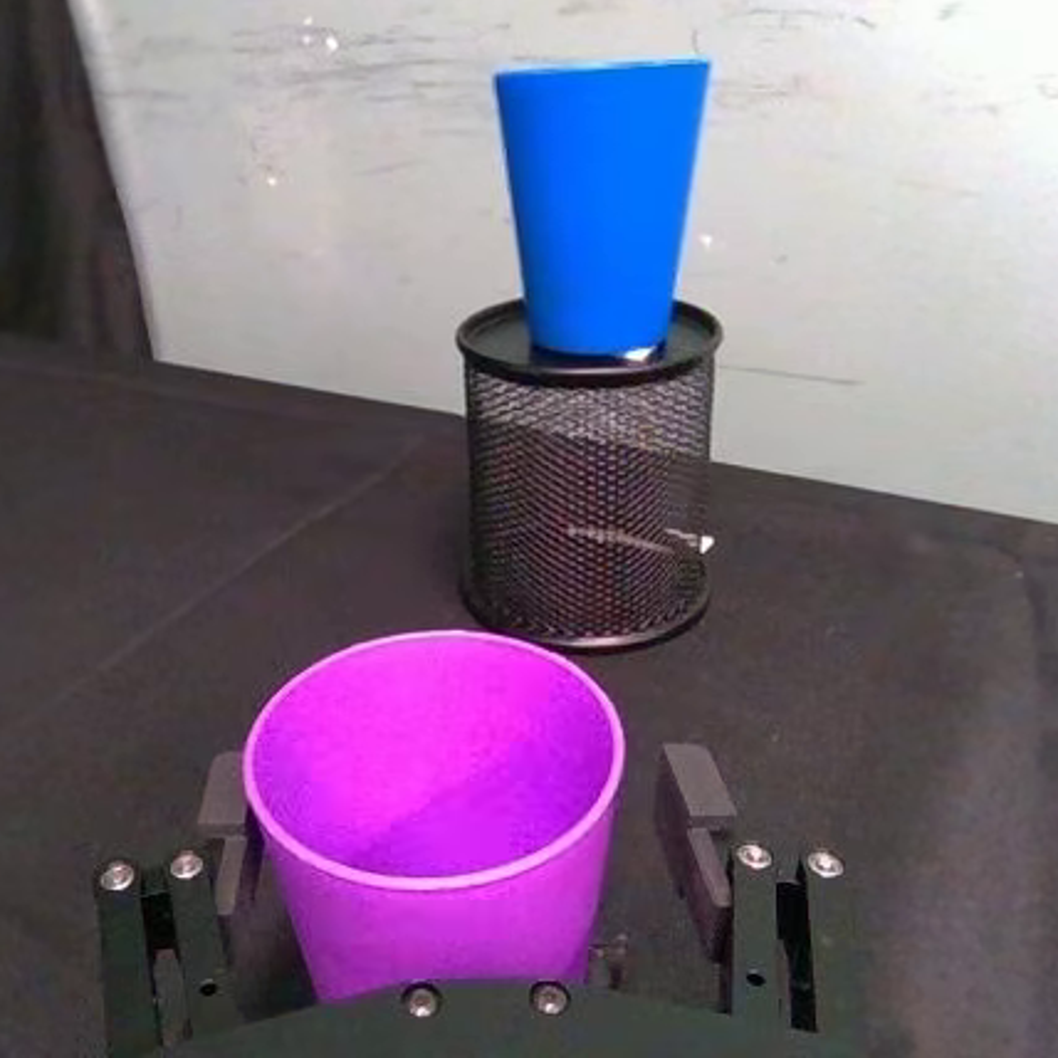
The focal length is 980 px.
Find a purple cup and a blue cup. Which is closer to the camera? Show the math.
Purple cup: at (431, 774), depth ≈ 20.0 cm
Blue cup: at (601, 137), depth ≈ 26.7 cm
Comparison: 20.0 < 26.7
Closer to the camera: purple cup
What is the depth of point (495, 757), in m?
0.19
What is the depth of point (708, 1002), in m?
0.20
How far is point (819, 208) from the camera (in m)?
0.63
